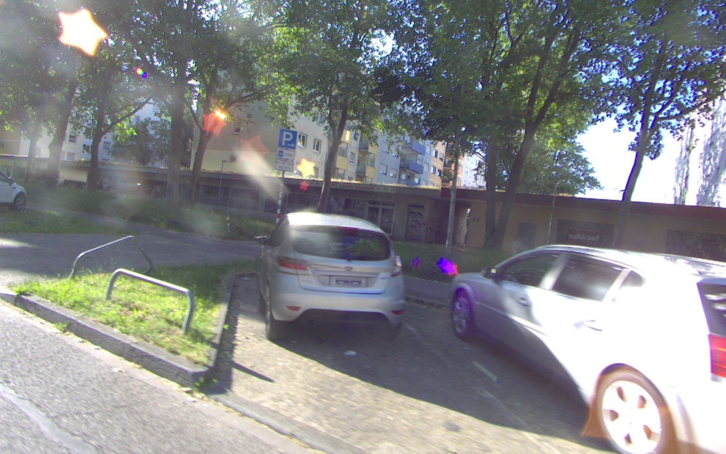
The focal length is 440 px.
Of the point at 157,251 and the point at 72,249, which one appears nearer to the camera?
the point at 72,249

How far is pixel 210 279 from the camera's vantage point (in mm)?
7551

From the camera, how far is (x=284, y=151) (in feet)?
32.2

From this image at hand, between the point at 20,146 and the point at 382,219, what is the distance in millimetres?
60897

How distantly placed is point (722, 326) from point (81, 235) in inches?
516

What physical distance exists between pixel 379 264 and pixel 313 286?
2.51 feet

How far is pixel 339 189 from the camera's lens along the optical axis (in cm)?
3290

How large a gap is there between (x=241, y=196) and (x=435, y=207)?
24.0 meters

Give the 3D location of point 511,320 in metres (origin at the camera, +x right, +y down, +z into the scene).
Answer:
(1.61, 0.97, 4.74)

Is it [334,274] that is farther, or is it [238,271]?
[238,271]

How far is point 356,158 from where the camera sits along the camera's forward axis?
51.6 meters

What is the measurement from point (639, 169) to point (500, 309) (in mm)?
14173

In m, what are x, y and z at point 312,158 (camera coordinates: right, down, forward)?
(-5.04, -6.66, 43.99)

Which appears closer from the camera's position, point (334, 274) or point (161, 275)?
point (334, 274)

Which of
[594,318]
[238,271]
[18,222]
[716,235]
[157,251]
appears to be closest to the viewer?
[594,318]

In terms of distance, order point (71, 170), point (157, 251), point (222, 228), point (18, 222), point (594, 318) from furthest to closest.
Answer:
point (71, 170) > point (222, 228) > point (18, 222) > point (157, 251) > point (594, 318)

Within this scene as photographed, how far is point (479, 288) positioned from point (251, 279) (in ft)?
15.3

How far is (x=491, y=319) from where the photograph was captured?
5.22m

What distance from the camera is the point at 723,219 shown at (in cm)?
2153

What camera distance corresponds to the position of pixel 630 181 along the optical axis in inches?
633

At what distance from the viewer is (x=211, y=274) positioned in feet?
25.5

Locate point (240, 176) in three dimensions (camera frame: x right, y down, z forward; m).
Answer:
(-10.42, -4.10, 36.99)

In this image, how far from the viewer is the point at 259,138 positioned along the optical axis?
1626 inches
